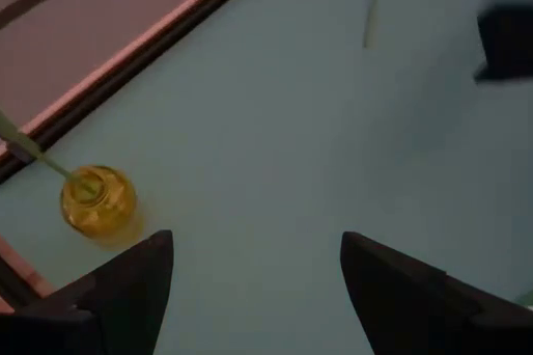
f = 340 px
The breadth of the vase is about 6.4 centimetres.
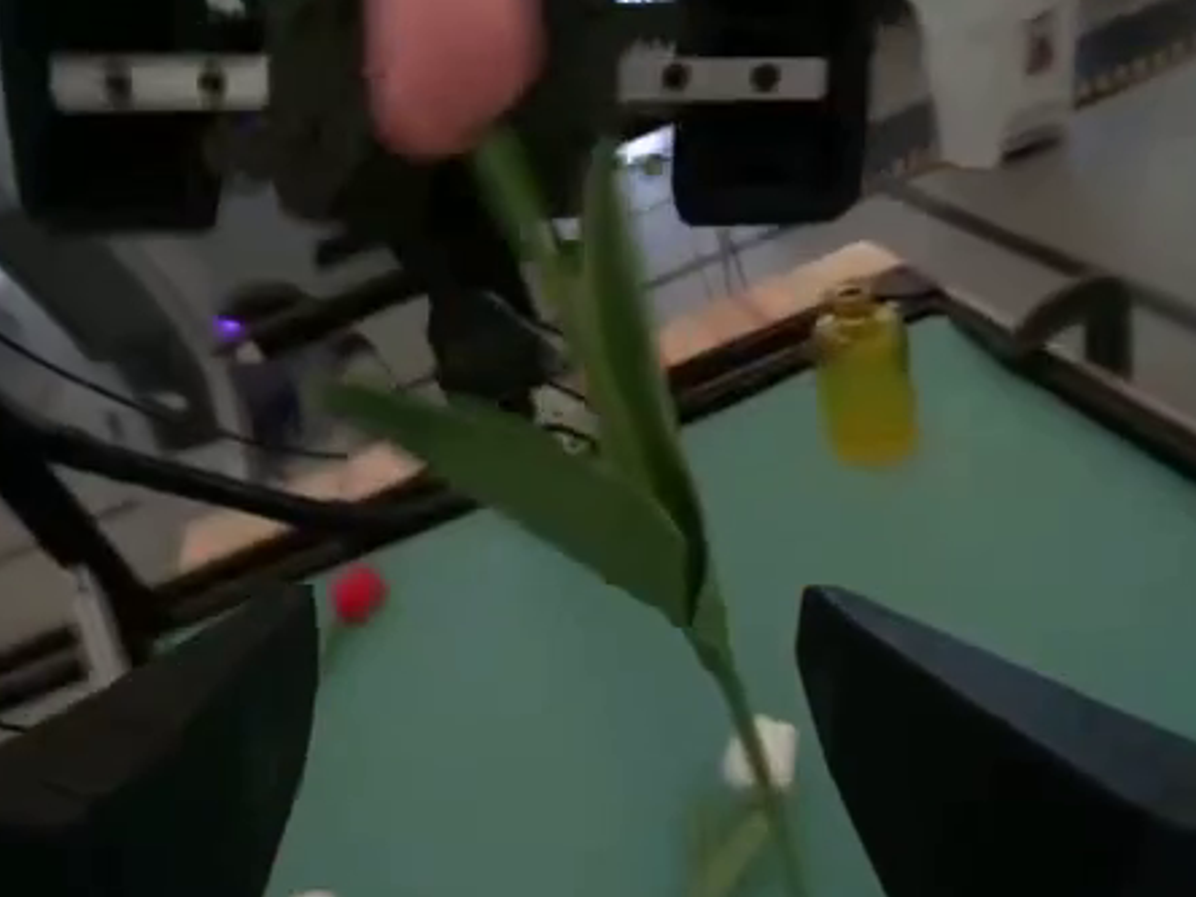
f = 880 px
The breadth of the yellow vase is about 6.0 centimetres.
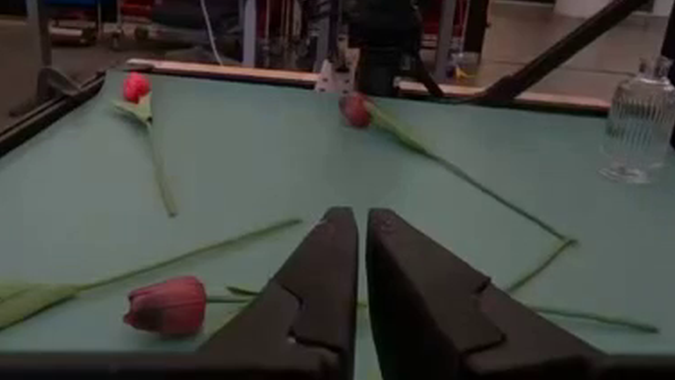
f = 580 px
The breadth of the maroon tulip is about 4.3 centimetres.
